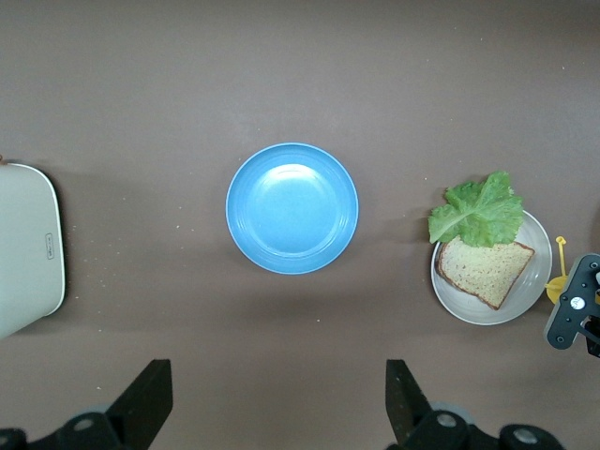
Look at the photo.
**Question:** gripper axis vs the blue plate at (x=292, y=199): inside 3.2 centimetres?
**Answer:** no

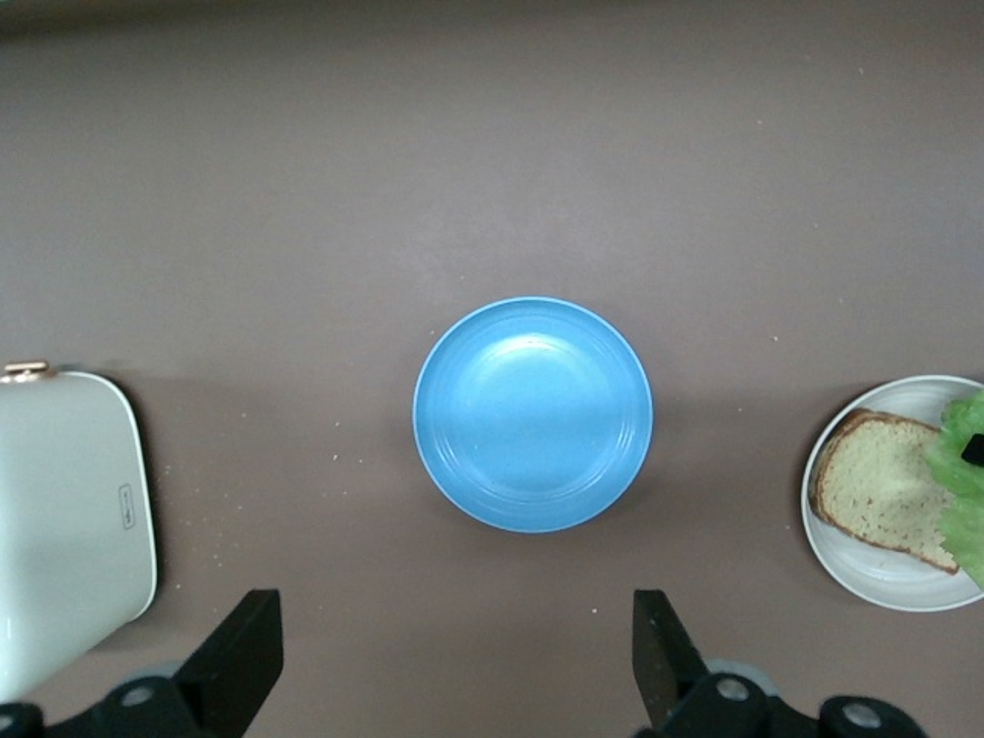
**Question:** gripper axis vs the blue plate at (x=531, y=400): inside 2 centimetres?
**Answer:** no

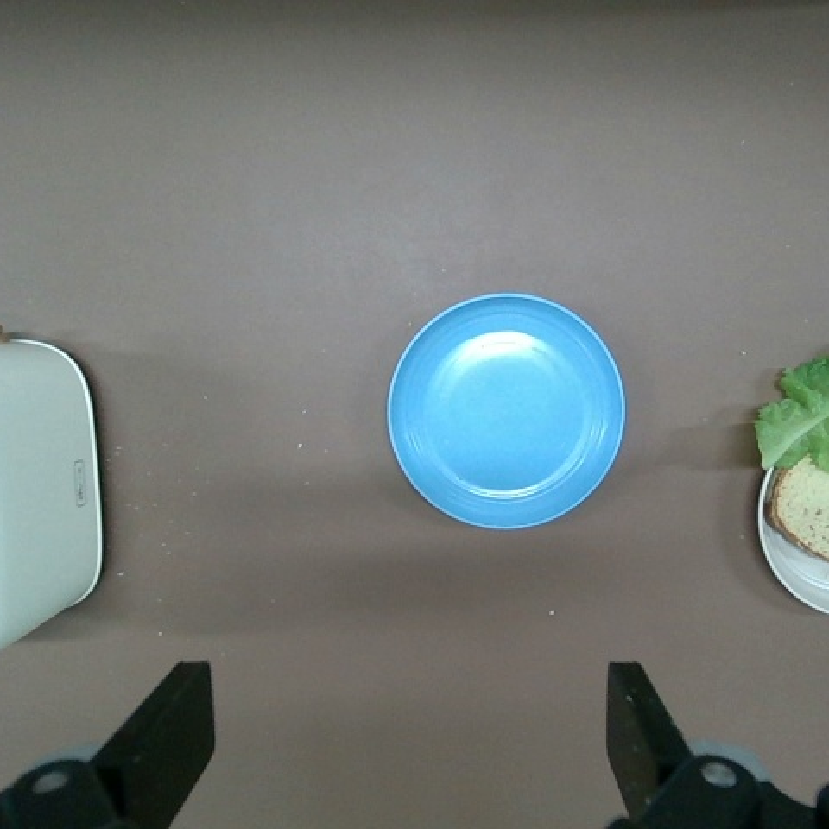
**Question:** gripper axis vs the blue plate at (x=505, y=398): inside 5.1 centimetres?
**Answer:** no

